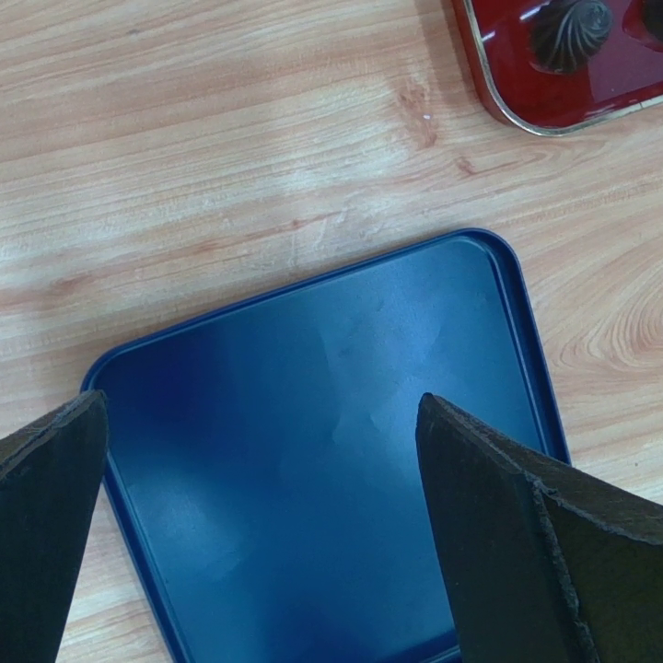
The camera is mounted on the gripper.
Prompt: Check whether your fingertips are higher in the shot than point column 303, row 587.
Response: yes

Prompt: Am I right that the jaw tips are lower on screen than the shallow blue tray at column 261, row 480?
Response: no

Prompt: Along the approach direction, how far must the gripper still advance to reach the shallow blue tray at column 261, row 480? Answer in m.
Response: 0.033 m

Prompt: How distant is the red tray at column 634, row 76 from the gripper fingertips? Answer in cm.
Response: 23.3 cm

